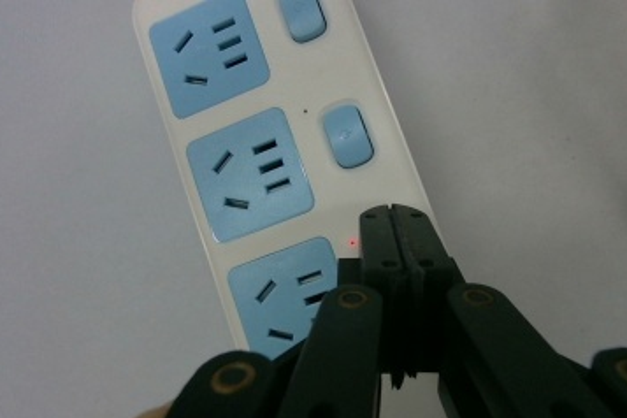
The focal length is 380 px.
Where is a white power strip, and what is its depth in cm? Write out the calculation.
Location: (252, 158)
Opposite edges: (183, 185), (394, 117)
Apparent span = √((394 - 183)² + (185 - 117)²) = 222 px
True span ≈ 7.0 cm
Depth = focal length × true span / apparent span = 380 × 7.0 / 222 = 12.0 cm
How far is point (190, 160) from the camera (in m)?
0.12
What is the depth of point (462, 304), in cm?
6.8
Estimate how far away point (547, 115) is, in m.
0.14
